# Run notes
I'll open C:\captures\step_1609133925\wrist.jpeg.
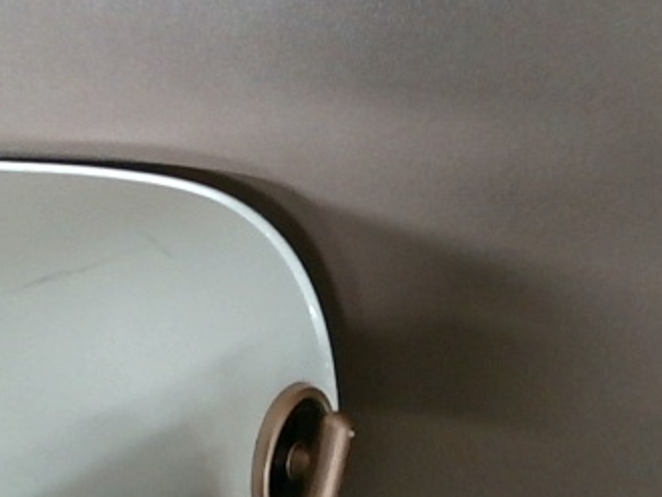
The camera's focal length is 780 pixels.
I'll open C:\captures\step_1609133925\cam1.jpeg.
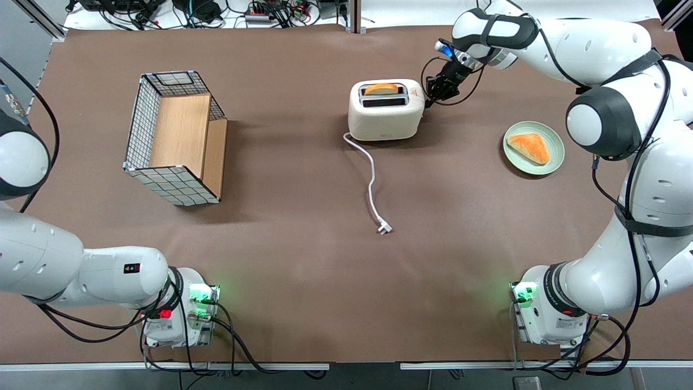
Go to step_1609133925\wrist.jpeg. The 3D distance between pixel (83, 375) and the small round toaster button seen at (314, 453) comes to 7.3 cm.
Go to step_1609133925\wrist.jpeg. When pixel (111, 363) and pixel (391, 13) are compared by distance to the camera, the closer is pixel (111, 363).
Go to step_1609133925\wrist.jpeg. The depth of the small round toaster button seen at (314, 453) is 20.3 cm.
